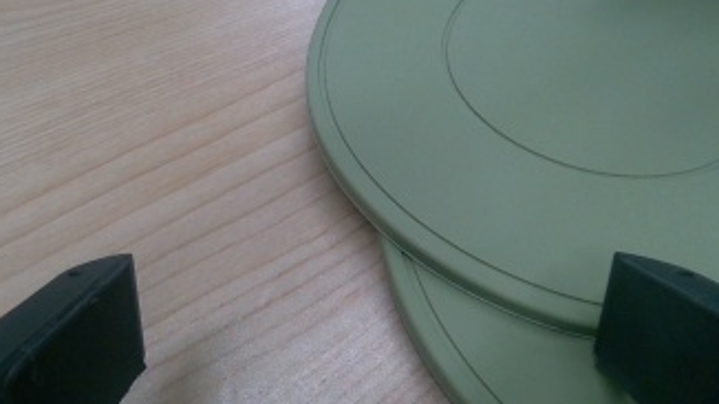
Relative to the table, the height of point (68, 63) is 0.0 cm.
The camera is 10.7 cm above the table.
